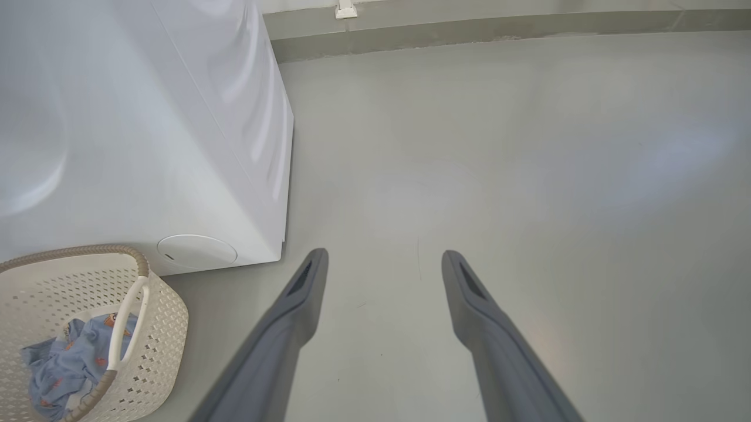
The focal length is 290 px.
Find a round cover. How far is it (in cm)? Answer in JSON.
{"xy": [196, 251], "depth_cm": 41.6}
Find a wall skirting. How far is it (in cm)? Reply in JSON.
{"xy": [499, 35], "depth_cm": 88.8}
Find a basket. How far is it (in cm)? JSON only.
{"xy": [159, 317], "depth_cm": 34.8}
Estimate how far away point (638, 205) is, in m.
0.472
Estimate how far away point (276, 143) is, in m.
0.518
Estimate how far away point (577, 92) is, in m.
0.689
